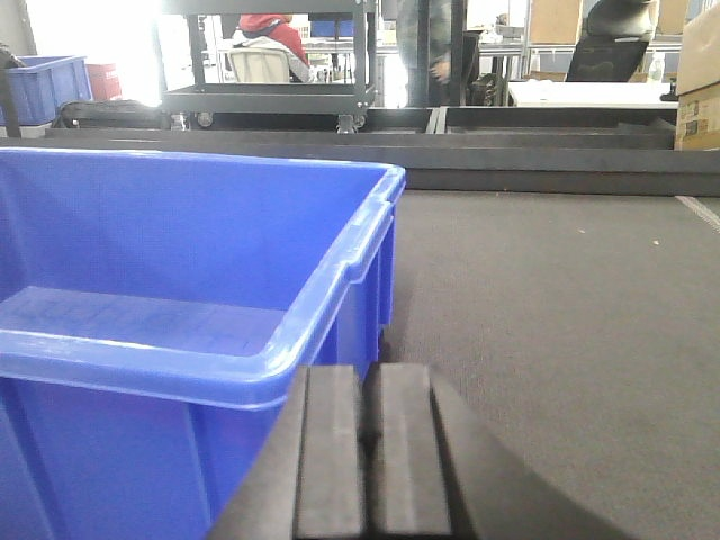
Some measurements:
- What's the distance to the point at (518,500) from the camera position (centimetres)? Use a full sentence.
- The z-distance from the camera to the point at (518,500) is 7.3cm.
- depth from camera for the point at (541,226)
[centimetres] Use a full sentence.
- The z-distance from the camera to the point at (541,226) is 87.0cm.
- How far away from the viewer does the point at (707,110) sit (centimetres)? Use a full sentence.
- The point at (707,110) lies at roughly 106.4cm from the camera.
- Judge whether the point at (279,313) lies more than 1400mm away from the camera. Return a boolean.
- False
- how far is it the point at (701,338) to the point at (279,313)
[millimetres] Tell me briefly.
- Straight-line distance, the point at (701,338) to the point at (279,313): 435mm.
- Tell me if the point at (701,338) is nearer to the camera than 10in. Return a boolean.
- False
